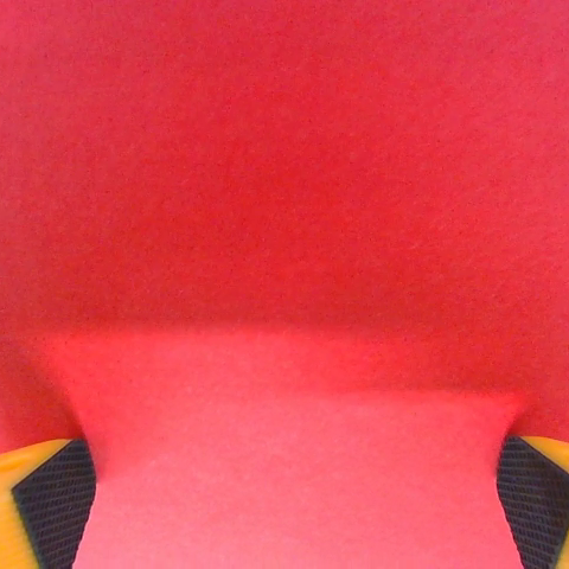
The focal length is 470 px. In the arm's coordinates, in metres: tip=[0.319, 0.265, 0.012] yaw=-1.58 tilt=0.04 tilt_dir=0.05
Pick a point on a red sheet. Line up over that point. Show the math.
Red sheet: at (293, 178)
Going straight down, the gripper lands at: (294, 459)
Error right in the picture ≈ 0.000 m
Error up in the picture ≈ 0.056 m
Picture right, in the arm's axes = (cos(yaw), sin(yaw)) = (cos(-1.58), sin(-1.58)) = (-0.009, -1.000)
Picture up, in the arm's axes = (-sin(yaw), cos(yaw)) = (1.000, -0.009)
Move = error right * picture right + error up * picture up = 0.000 * (-0.009, -1.000) + 0.056 * (1.000, -0.009) = (0.056, -0.001) m
Target = tip + move = (0.319, 0.265) + (0.056, -0.001) = (0.375, 0.264) m
Distance to move = sqrt(0.056^2 + (-0.001)^2) = 0.056 m
Lined up already (within 0.02 m)? 0.056 >= 0.02, so no
